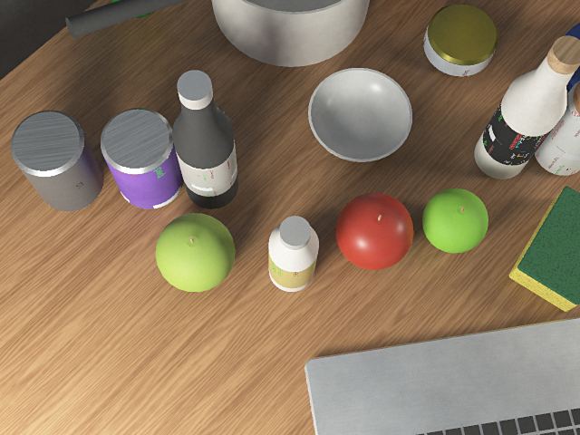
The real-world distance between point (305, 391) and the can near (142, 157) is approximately 294 mm.
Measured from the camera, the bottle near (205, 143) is 760 mm away.
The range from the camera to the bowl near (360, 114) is 946 mm.
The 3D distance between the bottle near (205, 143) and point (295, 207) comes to 183 mm.
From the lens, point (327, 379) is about 834 mm away.
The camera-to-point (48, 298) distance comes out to 868 mm.
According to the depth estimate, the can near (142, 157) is 806 mm from the camera.
